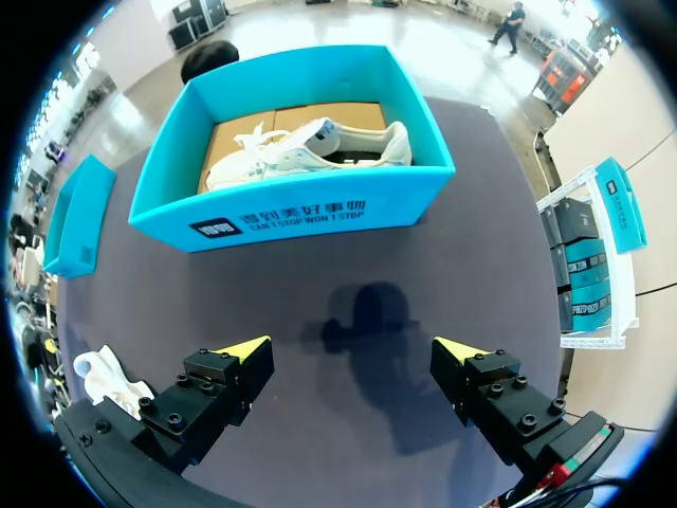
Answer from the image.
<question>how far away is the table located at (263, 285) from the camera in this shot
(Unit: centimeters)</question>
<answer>29.2 centimeters</answer>
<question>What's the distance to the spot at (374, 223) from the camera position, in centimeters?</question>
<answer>29.6 centimeters</answer>
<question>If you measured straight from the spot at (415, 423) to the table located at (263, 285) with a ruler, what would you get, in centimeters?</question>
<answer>30.3 centimeters</answer>
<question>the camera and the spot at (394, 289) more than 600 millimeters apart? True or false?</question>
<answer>False</answer>
